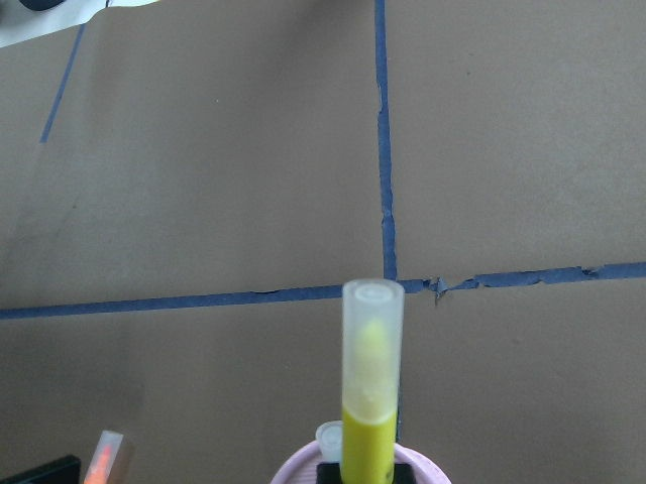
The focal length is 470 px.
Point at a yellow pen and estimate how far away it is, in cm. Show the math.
Position in the image: (373, 301)
Endpoints: (343, 381), (398, 382)
Apparent size = √((398 - 343)² + (382 - 381)²) = 55 px
True size ≈ 1.6 cm
Distance from the camera = focal length × true size / apparent size = 470 × 1.6 / 55 = 13.7 cm
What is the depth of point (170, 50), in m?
0.535
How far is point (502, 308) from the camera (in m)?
0.310
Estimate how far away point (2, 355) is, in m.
0.429
